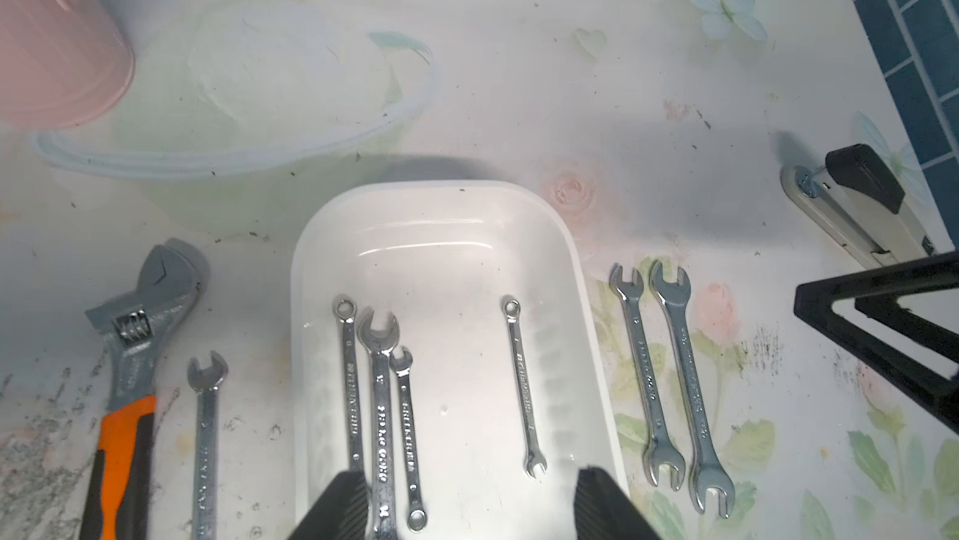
The gripper must shift which way to line up with the small wrench located at <709, 477>, left or right?
1: left
2: right
Answer: 2
How big is the gap between the gripper tips and the orange-handled wrench located at <137, 320>?
1: 9 inches
2: 54 inches
3: 30 inches
4: 17 inches
Answer: 1
In the gripper's frame, where vertically is the small wrench located at <709, 477> compared with the gripper's line of pointing?
1: up by 7 inches
2: down by 7 inches
Answer: 2
How far does the arm still need to advance before the fingertips are even with the small wrench located at <709, 477>?
1: 11 inches
2: 5 inches
Answer: 2
